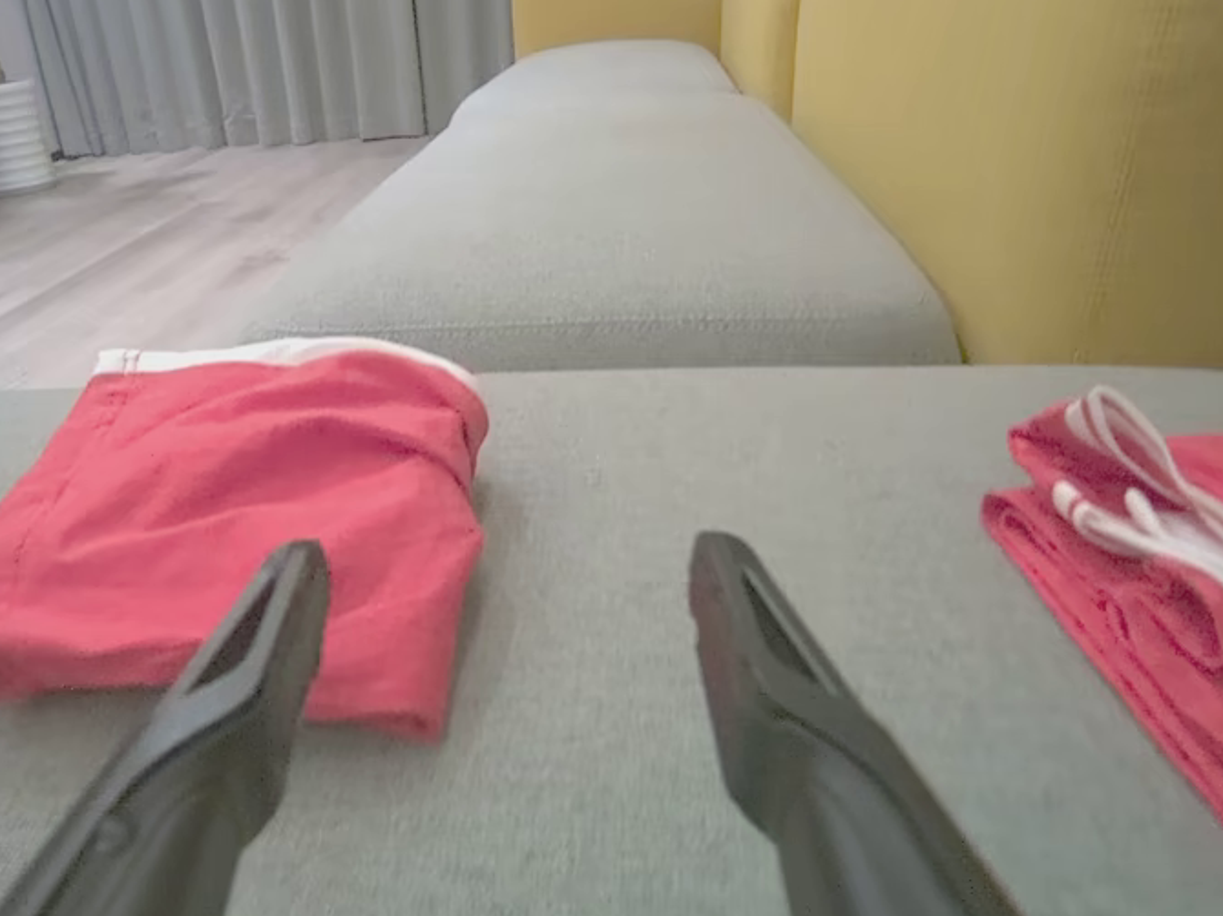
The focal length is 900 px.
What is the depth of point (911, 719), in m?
0.235
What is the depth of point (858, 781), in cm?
7.5
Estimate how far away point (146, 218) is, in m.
2.723
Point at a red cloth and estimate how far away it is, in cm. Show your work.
Position in the image: (263, 446)
Edges: (1, 506), (479, 548)
Apparent size = √((479 − 1)² + (548 − 506)²) = 480 px
Physical size ≈ 15.4 cm
Distance from the camera = focal length × physical size / apparent size = 900 × 15.4 / 480 = 28.9 cm
